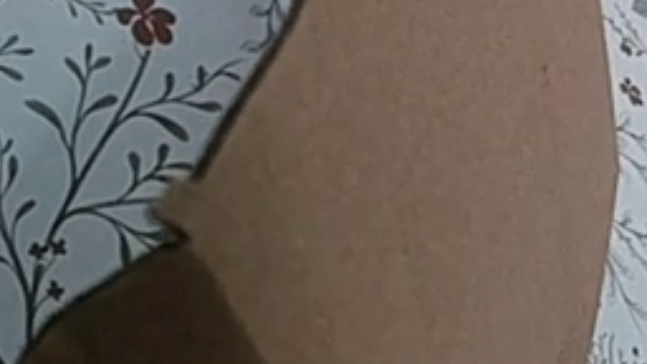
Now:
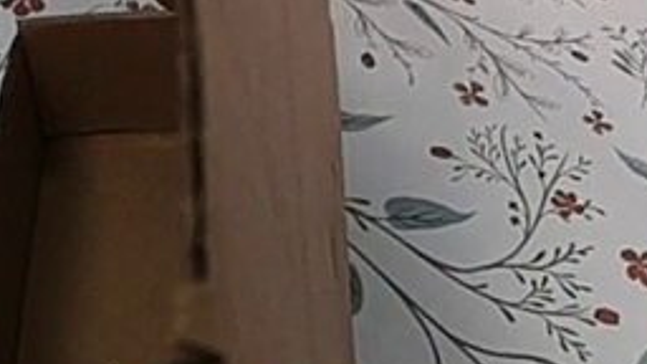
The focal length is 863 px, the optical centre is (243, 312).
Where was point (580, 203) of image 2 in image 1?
out of view
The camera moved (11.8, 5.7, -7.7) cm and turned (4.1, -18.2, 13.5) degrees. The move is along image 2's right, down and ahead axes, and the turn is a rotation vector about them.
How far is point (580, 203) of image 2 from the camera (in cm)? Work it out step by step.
Same point in image 1: out of view, so can't triangulate
Estimated depth ≈ 29.9 cm
